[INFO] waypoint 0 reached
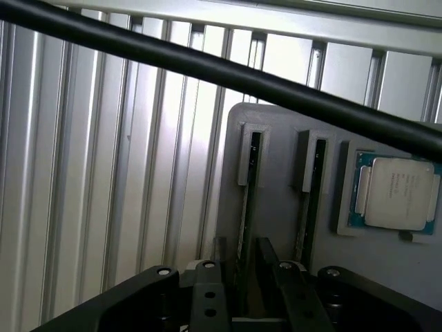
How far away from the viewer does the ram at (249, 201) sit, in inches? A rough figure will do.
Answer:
approximately 7 inches
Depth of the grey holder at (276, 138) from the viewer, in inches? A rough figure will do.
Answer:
approximately 7 inches
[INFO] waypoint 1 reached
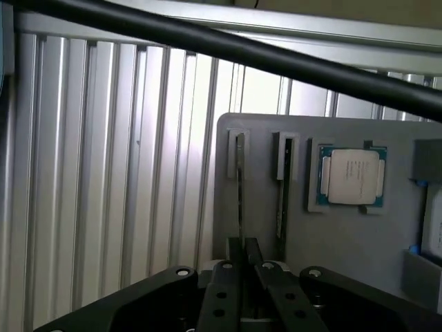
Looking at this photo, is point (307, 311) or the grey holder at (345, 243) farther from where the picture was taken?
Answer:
the grey holder at (345, 243)
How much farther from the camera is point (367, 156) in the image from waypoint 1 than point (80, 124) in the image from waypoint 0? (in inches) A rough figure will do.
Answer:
1 inch
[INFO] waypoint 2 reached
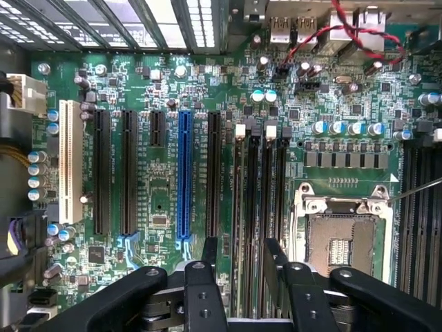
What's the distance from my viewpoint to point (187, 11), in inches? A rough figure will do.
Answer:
approximately 5 inches
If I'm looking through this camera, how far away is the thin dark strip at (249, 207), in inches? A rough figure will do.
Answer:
approximately 8 inches
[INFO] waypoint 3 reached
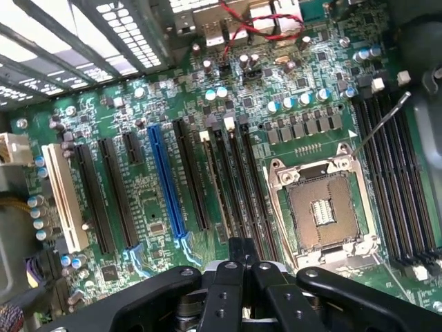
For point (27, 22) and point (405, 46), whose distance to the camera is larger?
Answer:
point (405, 46)
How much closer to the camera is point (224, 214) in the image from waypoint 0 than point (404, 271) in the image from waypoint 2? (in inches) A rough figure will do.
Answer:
1 inch
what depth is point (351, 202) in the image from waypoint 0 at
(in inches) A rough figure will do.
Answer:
approximately 6 inches
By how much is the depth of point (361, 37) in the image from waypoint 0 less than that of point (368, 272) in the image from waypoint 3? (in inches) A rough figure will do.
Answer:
2 inches
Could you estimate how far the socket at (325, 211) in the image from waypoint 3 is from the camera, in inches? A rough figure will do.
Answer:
approximately 9 inches
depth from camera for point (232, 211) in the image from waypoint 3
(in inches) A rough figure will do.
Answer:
approximately 9 inches
